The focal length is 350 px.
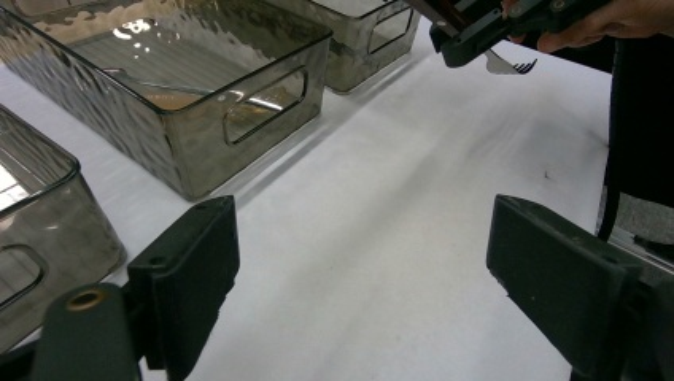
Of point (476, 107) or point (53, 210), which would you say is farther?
point (476, 107)

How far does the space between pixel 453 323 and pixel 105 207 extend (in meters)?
0.232

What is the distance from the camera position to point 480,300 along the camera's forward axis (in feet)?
0.704

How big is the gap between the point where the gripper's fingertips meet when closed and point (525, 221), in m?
0.047

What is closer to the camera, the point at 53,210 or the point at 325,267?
the point at 53,210

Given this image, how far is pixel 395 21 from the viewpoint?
35.0cm

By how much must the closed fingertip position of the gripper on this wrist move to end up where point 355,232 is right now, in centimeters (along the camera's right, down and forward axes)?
(0.3, 2.1, 12.4)

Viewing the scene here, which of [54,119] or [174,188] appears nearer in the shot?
[174,188]

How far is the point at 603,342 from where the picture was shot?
6.5cm

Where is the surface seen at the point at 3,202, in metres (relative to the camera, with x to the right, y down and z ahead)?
(-0.210, 0.007, 0.216)

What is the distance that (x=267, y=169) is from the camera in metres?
0.266

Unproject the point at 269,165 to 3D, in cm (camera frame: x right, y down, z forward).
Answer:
(-5.2, -1.9, 26.9)

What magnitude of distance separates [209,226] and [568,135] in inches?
15.20

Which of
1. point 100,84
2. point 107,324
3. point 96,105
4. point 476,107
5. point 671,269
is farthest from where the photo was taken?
point 671,269

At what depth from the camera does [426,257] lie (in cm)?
23.1

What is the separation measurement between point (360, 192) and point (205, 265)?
0.193 m

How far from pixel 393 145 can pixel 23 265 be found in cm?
25.4

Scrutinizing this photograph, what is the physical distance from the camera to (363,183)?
0.885 feet

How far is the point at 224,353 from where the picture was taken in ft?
0.580

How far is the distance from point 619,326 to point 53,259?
20.7 cm

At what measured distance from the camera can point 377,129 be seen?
31.6cm

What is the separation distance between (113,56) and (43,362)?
37.8 cm

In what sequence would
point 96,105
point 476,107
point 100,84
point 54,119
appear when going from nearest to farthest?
point 100,84 → point 96,105 → point 54,119 → point 476,107

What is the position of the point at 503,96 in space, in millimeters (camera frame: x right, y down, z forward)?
(187, -107, 385)

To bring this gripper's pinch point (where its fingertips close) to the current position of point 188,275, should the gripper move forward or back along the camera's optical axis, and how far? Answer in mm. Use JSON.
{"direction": "back", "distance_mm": 46}

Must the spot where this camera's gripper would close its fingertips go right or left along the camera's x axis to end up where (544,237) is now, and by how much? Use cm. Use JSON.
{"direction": "right", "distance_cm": 3.8}

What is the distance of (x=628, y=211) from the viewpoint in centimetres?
123.9
